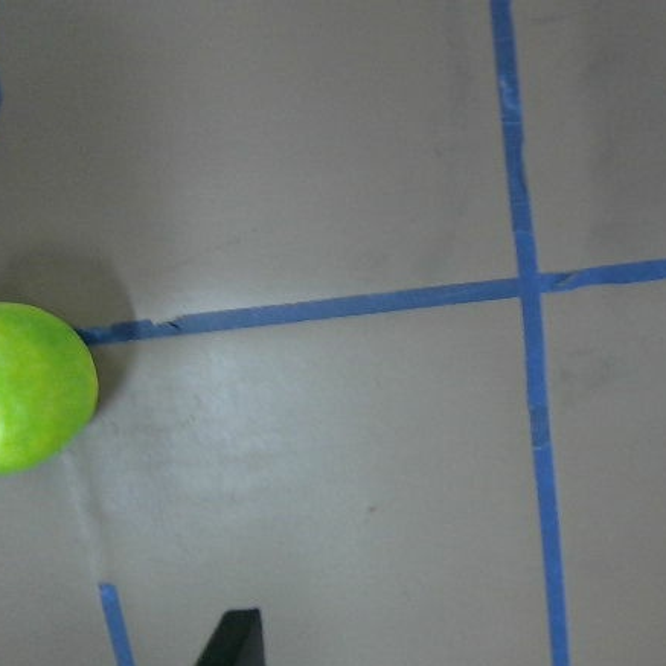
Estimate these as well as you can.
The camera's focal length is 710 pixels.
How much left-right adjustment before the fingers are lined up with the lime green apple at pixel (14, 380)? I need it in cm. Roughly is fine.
left 19 centimeters
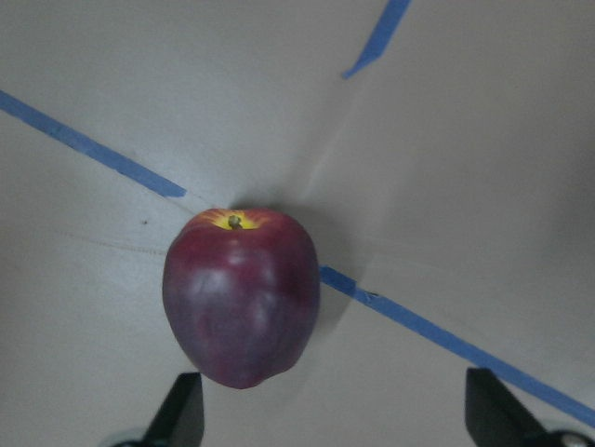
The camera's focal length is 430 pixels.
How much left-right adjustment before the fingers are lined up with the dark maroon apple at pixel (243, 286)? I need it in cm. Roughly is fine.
left 4 centimeters
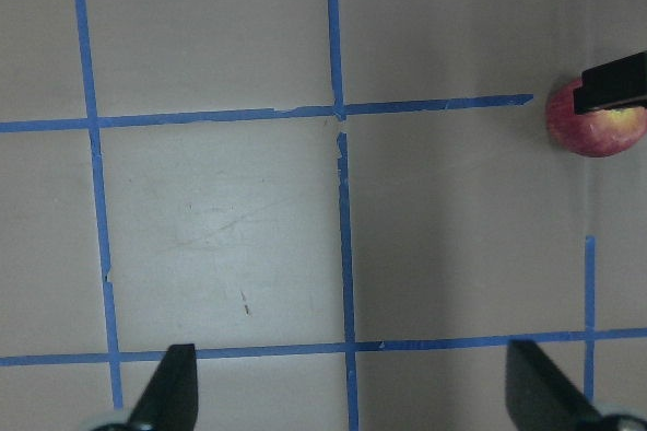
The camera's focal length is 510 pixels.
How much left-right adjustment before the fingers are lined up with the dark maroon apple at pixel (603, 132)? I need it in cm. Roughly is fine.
right 23 centimeters
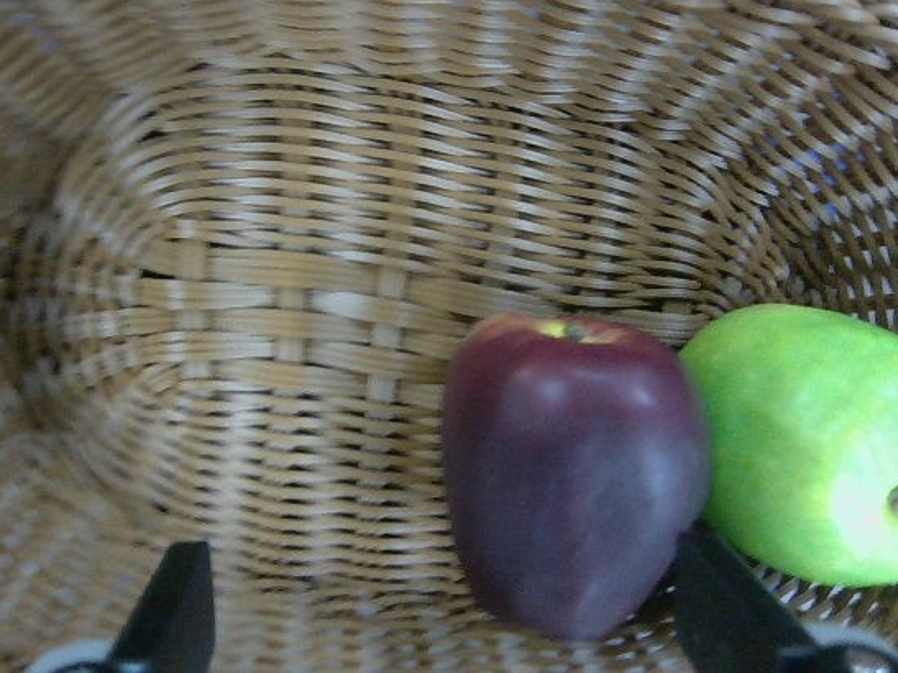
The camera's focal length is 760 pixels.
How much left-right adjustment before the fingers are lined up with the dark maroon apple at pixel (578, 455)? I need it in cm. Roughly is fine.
right 4 centimeters
